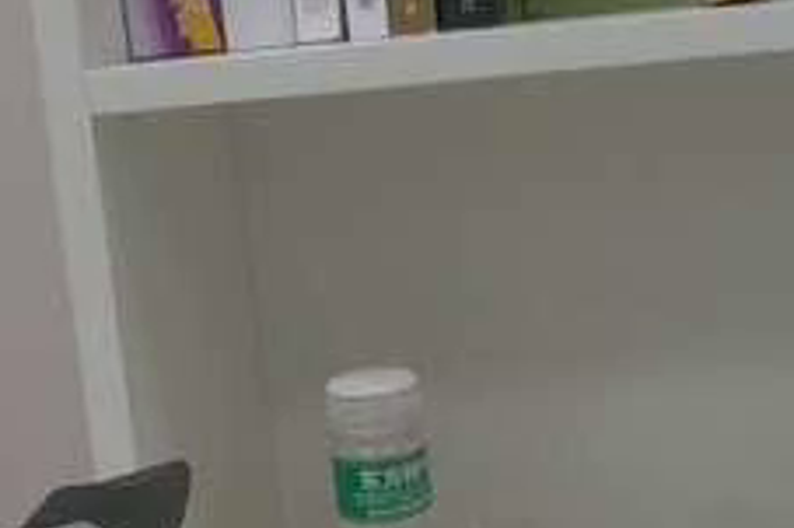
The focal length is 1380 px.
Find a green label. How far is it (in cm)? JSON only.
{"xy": [379, 487], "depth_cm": 57.2}
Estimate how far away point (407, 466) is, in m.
0.576
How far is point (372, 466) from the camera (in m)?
0.572
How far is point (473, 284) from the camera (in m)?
0.786
